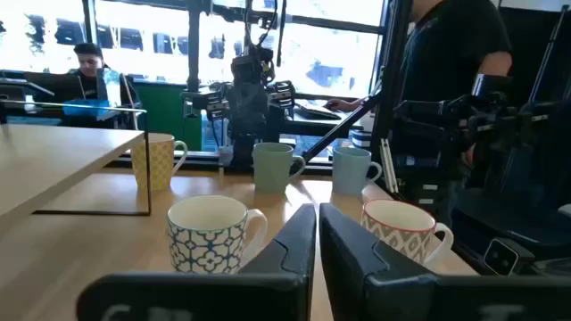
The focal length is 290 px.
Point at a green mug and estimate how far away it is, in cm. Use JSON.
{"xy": [272, 154], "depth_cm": 61.6}
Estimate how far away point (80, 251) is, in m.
0.39
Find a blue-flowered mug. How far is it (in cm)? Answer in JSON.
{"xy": [197, 252], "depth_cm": 27.6}
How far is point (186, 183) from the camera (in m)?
0.65
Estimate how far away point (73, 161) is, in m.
0.30
